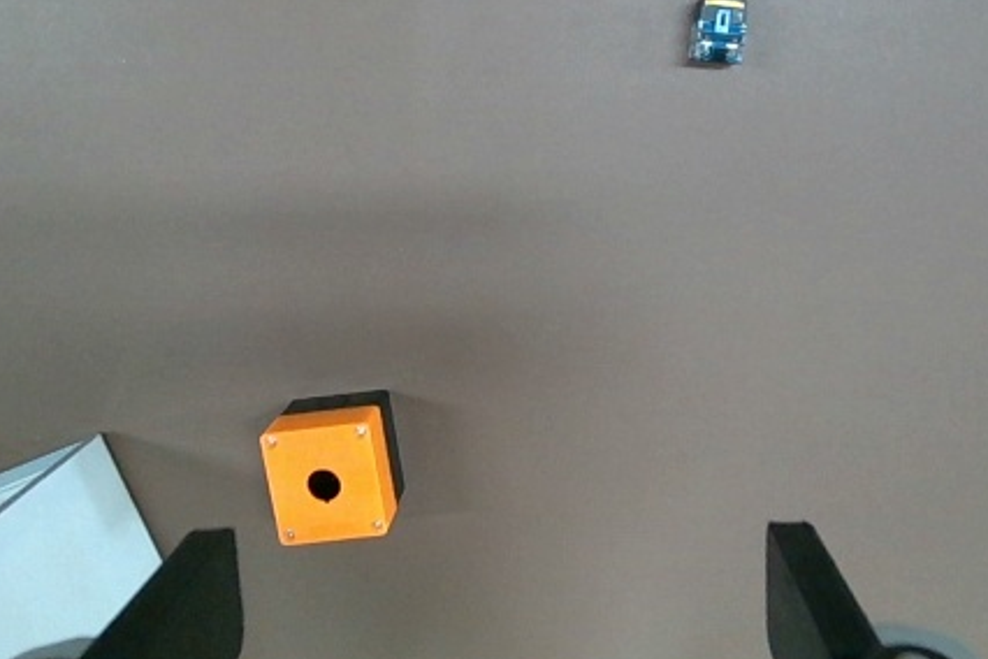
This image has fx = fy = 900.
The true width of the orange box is 0.085 meters.
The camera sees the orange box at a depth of 0.575 meters.
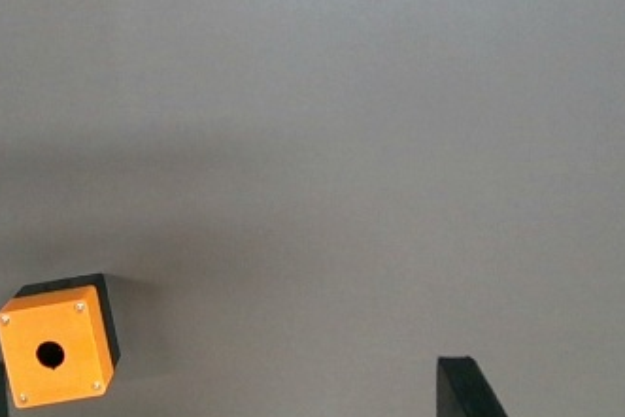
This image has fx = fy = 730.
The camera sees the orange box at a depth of 0.554 meters.
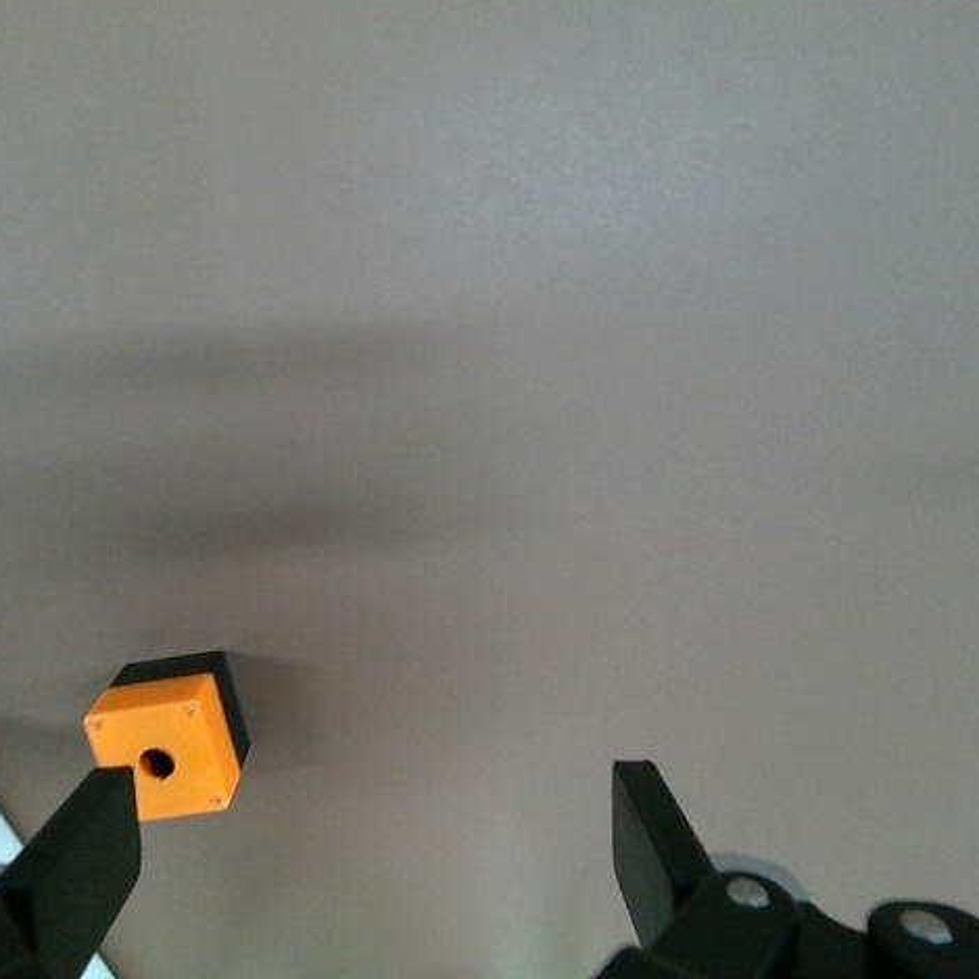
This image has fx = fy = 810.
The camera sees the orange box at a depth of 0.480 meters.
